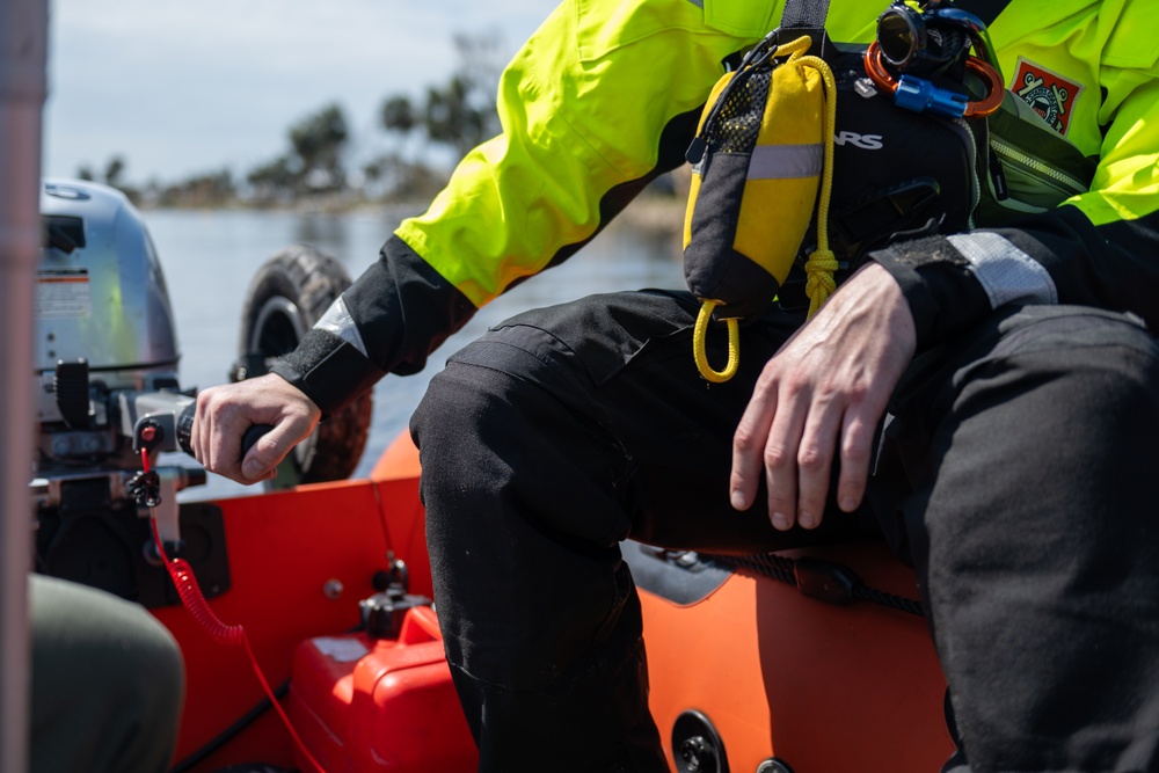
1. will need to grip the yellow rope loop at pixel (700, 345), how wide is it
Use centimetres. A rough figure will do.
That'd be about 4 centimetres.
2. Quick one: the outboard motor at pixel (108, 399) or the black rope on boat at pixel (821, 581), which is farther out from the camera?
The outboard motor is more distant.
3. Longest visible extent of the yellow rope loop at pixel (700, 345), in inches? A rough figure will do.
About 3 inches.
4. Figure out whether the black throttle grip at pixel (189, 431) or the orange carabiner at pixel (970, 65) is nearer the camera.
It looks like the orange carabiner is nearer.
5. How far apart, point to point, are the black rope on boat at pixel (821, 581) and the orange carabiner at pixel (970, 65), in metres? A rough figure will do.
0.49 metres or so.
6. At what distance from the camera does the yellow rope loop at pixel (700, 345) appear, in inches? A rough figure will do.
It's 61 inches away.
